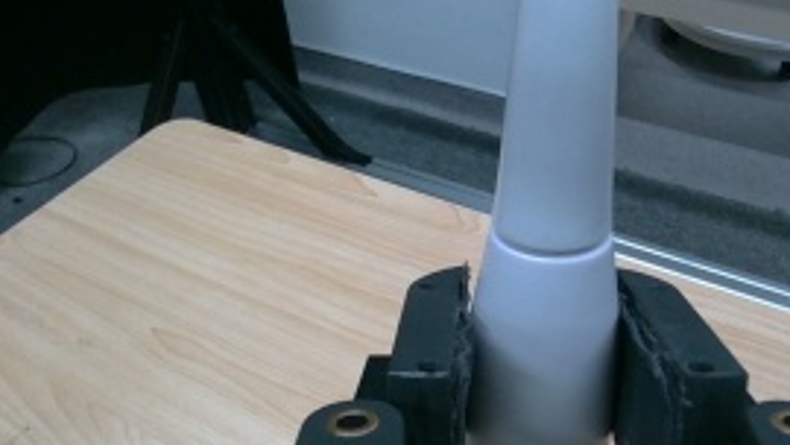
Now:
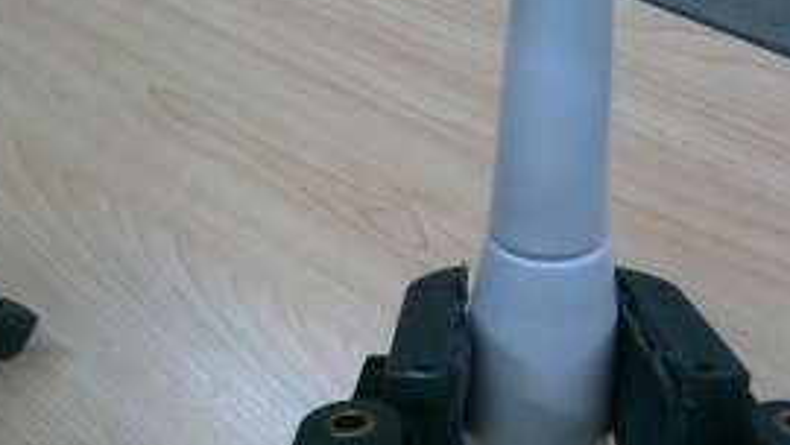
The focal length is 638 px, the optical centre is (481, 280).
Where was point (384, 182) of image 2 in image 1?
[331, 391]
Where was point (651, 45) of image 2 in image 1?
hidden
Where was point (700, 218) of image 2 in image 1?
hidden
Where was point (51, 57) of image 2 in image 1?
[77, 311]
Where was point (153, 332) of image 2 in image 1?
out of view
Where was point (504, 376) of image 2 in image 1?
moved
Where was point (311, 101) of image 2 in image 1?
[275, 330]
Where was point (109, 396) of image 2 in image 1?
out of view
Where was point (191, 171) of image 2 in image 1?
[185, 395]
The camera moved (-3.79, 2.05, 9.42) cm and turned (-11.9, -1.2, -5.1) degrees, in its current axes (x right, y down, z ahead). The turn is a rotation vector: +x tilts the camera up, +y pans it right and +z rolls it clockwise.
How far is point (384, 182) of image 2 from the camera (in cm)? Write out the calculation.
Match in image 1: (331, 391)
Lens distortion: small
Without the rotation = (331, 391) rotated by (11.9, 1.2, 5.1) degrees = (344, 244)
Parallax in y = 244 − 182 = 62 px
Pixels from centre = 244 − 280 = -36 px
Depth = (focal length × move down − pixels from centre × move ahead) ÷ parallax = (638 × 2.05 − (-36) × 9.42) ÷ 62 = (1307.9 − (-339.12)) ÷ 62 = 1647.02 ÷ 62 = 26.6 cm
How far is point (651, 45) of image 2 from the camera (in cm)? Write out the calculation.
Match in image 1: hidden, so can't triangulate
Depth ≈ 31.2 cm
